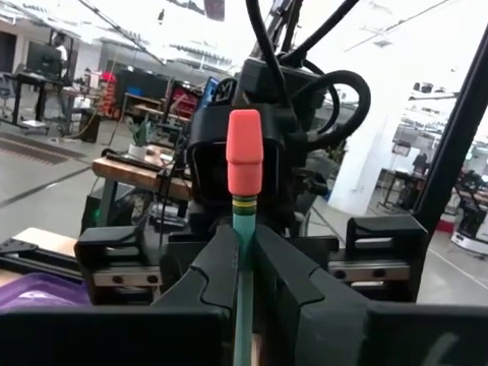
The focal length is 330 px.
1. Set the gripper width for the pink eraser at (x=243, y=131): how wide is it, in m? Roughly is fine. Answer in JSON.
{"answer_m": 0.01}
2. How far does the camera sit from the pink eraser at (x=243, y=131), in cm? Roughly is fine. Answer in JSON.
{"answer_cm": 9}
